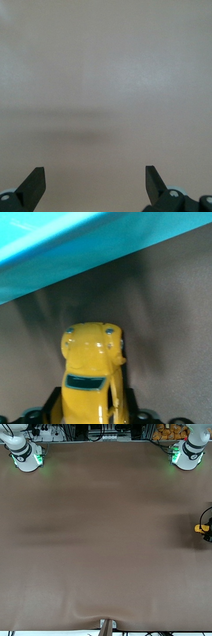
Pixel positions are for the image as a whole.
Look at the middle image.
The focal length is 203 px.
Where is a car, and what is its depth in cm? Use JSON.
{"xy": [93, 382], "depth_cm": 13.9}
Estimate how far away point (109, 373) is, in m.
0.141
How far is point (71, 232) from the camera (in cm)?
7.0
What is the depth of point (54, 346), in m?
0.180
